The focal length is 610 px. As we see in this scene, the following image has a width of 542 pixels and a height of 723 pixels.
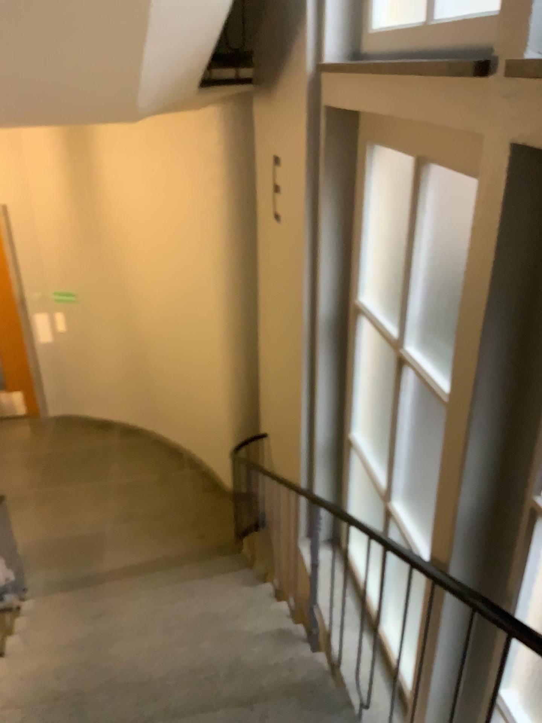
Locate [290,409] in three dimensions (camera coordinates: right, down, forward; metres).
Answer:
(0.15, 0.39, 4.30)

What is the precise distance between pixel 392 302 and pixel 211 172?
2399mm

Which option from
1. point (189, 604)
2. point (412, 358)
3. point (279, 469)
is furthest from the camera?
point (279, 469)

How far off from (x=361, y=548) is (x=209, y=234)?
3.25 meters

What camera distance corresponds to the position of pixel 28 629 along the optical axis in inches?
145

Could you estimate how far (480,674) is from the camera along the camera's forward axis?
157 centimetres

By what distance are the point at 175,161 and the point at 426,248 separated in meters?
3.14

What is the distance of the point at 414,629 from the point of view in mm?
2164

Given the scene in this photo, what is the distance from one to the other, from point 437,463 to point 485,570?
1.39 ft

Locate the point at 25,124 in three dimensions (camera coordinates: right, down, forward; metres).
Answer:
(-1.35, -1.27, 3.37)

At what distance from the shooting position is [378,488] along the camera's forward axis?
3.38 meters

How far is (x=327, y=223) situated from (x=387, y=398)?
0.96m

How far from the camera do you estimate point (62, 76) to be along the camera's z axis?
2932 mm

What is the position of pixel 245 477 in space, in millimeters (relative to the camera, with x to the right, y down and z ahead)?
(-192, 980, 4844)

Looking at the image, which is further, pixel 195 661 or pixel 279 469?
pixel 279 469

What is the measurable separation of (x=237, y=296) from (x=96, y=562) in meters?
2.33

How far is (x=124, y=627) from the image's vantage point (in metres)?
3.55

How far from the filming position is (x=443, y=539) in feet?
6.51

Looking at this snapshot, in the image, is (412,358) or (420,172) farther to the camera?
(412,358)

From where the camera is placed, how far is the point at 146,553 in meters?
4.89

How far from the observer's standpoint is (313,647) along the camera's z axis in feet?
10.1

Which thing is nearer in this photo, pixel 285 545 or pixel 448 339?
pixel 448 339

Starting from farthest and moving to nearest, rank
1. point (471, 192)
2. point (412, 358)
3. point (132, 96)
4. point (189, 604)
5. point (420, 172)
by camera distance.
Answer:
point (189, 604), point (132, 96), point (412, 358), point (420, 172), point (471, 192)
